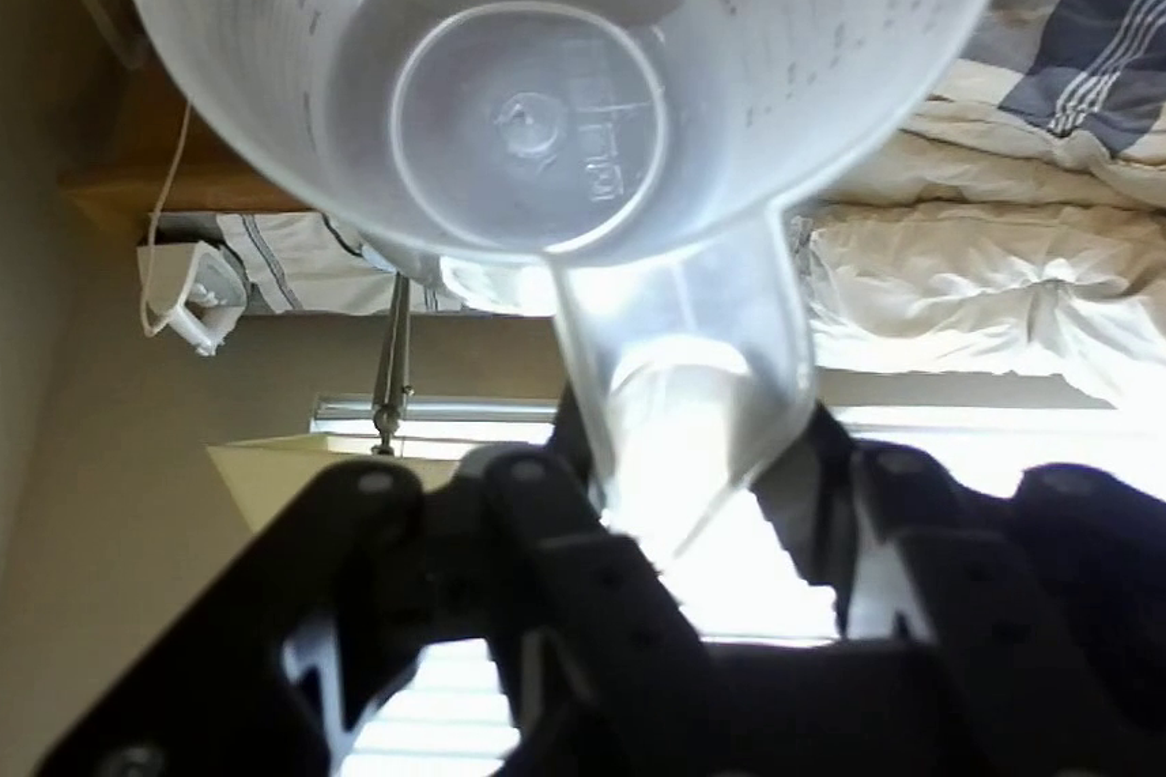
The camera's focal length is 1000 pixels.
(1) Along the viewing direction, how far away is the measuring cup?
A) 3 cm B) 6 cm C) 23 cm D) 11 cm
Solution: C
(2) For a two-finger grasp, how wide is the handle @ (682,323)?
A) 2 cm B) 3 cm
Solution: B
(3) distance the handle @ (682,323) and the measuring cup @ (548,19)
A) 6 cm B) 10 cm
Solution: B
